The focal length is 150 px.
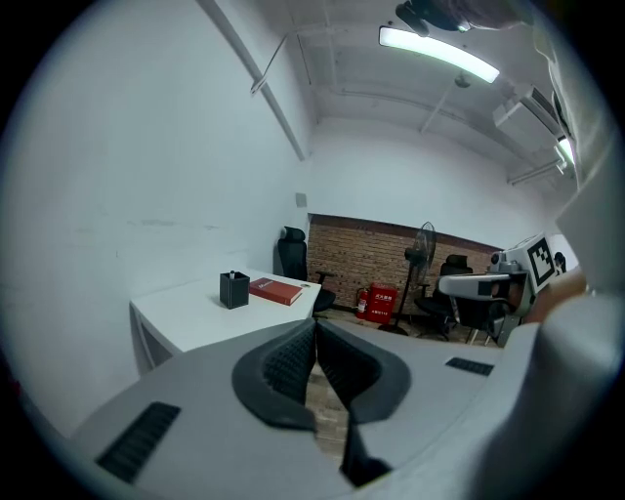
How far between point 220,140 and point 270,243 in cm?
99.8

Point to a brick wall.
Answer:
(391, 257)

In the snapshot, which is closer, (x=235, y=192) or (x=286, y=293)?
(x=286, y=293)

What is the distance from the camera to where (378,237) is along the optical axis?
2091 millimetres

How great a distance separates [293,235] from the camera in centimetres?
167.5

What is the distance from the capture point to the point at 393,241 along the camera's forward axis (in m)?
2.057

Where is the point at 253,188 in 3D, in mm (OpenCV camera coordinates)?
(-442, -441, 1006)

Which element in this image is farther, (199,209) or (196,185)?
(199,209)

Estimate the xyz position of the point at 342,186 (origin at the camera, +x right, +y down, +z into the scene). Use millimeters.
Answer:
(403, -861, 1921)

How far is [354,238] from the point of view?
2145 mm

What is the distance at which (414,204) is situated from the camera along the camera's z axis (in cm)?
180.7

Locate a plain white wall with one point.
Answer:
[146, 176]

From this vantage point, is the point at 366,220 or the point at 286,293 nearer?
the point at 286,293

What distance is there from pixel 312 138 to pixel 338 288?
7.694ft

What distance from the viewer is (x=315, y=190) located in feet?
6.475

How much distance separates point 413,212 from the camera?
5.968ft

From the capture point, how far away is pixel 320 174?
76.87 inches

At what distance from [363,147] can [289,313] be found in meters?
2.333

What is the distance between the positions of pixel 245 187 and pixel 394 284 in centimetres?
229.3
